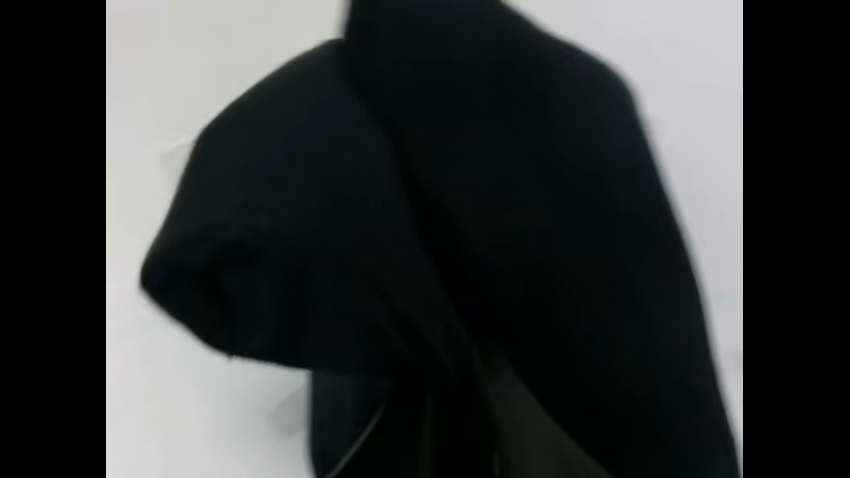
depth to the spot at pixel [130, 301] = 9 inches.
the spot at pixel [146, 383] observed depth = 9 inches.
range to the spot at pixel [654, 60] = 14 inches.
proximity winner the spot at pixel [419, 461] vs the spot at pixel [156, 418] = The spot at pixel [419, 461].
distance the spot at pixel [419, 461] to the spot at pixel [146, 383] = 7 inches.
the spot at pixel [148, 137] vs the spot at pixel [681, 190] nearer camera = The spot at pixel [148, 137].
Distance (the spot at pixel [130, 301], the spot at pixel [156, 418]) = 2 inches.
